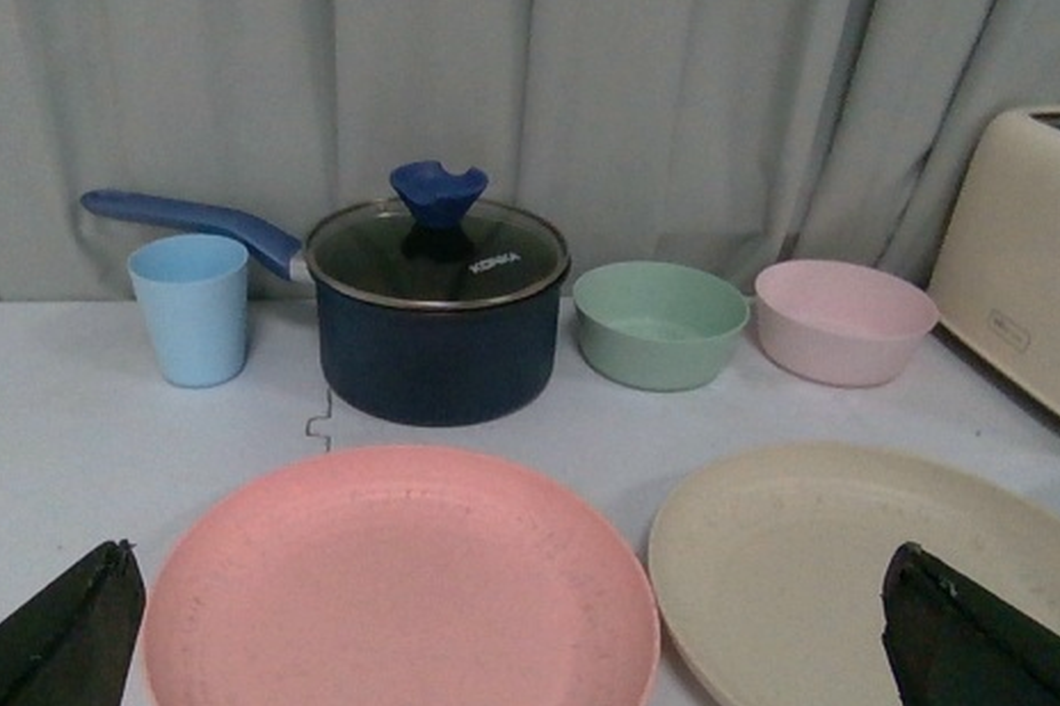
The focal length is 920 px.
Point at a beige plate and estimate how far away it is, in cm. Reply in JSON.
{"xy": [773, 544], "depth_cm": 46.6}
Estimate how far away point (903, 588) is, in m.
0.096
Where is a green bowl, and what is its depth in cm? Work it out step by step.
Location: (663, 309)
Edge pixels: (576, 325), (743, 325)
Span in the image = 743 - 576 = 167 px
Physical span ≈ 11.1 cm
Distance from the camera = focal length * physical span / span in the image = 920 * 11.1 / 167 = 61.1 cm
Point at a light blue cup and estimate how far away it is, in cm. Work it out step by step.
Location: (190, 277)
Edge pixels: (188, 234), (188, 387)
Span in the image = 387 - 234 = 153 px
Physical span ≈ 10.3 cm
Distance from the camera = focal length * physical span / span in the image = 920 * 10.3 / 153 = 61.9 cm
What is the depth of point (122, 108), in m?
0.599
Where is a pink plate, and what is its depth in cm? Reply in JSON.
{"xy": [403, 640], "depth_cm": 42.1}
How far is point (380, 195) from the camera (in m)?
0.643
